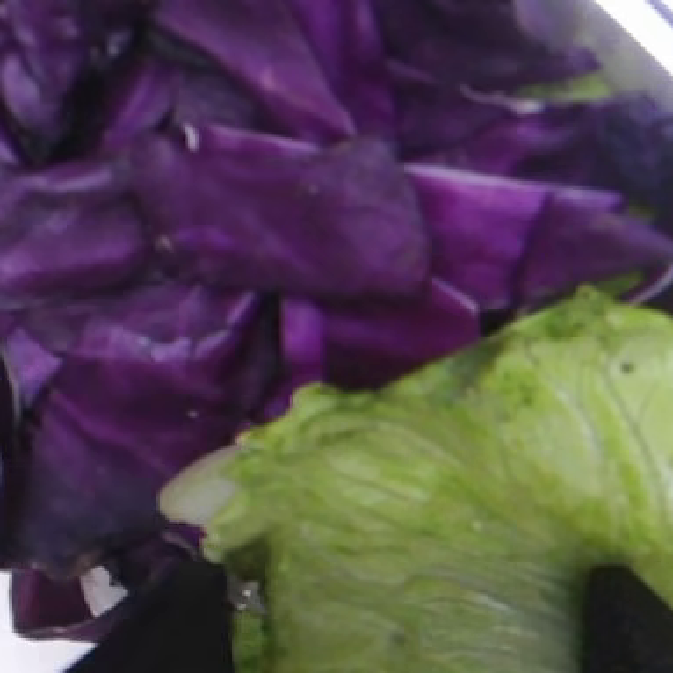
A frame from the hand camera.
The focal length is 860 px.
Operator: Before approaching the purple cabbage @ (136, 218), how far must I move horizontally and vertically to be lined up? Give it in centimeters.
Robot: In the wrist camera view, aligning the jaws with the purple cabbage @ (136, 218) takes a move of 3.5 cm left and 4.9 cm up.
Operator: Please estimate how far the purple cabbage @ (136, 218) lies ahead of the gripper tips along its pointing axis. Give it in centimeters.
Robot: The forward offset of the purple cabbage @ (136, 218) from the gripper's fingertips along the gripper's axis is 0.7 cm.
